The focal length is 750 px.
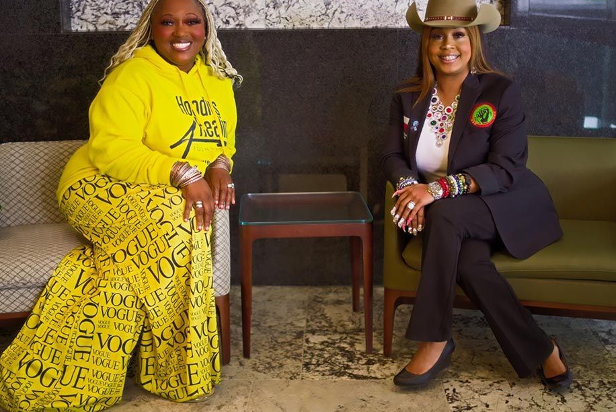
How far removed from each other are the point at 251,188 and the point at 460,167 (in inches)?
46.5

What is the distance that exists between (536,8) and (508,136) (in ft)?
2.95

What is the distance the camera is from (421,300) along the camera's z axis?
267cm

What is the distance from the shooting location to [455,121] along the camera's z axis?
290 cm

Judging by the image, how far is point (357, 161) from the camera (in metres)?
3.66

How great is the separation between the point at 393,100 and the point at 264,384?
1244 millimetres

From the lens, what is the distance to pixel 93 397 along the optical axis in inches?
99.9

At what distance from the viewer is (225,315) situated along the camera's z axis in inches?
113

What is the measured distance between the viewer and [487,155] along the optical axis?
114 inches

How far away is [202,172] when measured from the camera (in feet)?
9.36

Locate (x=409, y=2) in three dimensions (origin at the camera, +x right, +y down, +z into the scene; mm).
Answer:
(479, -963, 3560)

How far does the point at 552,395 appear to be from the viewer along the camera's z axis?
2643mm

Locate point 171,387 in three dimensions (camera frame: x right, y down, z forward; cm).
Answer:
(-48, 63, 264)

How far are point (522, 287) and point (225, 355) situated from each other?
115cm

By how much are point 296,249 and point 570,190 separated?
4.40 ft

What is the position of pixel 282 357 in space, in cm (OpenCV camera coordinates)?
(-10, 60, 298)

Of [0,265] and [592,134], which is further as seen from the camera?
[592,134]

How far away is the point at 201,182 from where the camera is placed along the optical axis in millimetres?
2677

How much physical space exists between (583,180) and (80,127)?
231cm

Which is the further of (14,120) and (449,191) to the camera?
(14,120)

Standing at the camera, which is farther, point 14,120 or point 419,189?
point 14,120
